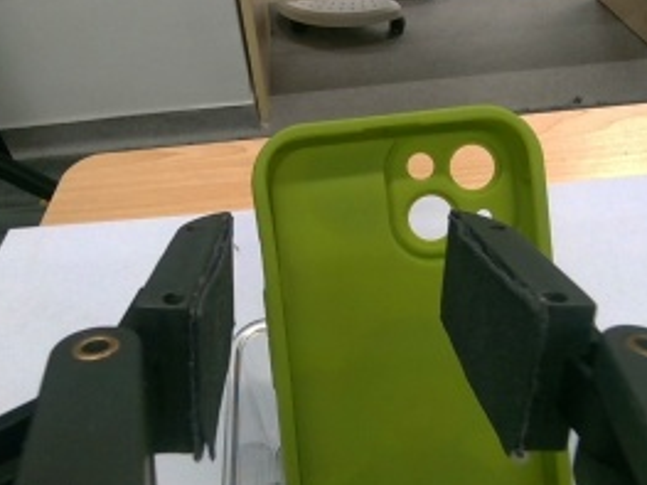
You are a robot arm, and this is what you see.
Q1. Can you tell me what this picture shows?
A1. A green phone case stands upright between the two dark jaws of a gripper, over a wooden table with a white covering, with a grey floor behind.

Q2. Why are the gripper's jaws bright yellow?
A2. They aren't yellow; the gripper's jaws are black or very dark grey.

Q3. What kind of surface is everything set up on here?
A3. It's a light wooden table that is mostly covered with a white sheet.

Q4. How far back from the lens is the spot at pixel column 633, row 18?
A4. Approximately 1674 mm.

